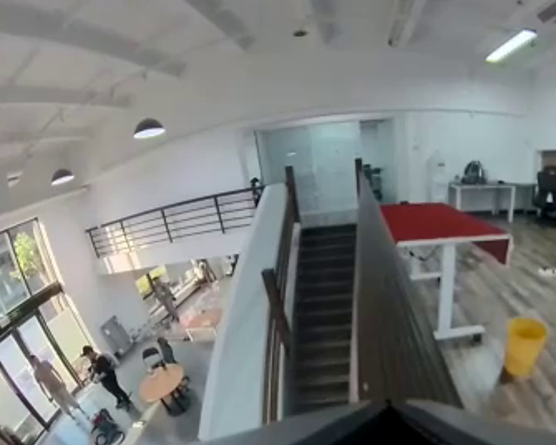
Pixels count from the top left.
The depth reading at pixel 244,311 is 2.5 m.
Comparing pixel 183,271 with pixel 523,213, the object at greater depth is pixel 183,271.
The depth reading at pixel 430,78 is 3.6 m.
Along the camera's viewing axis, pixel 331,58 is 4.1 m out.
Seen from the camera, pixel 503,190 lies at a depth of 3.3 m.
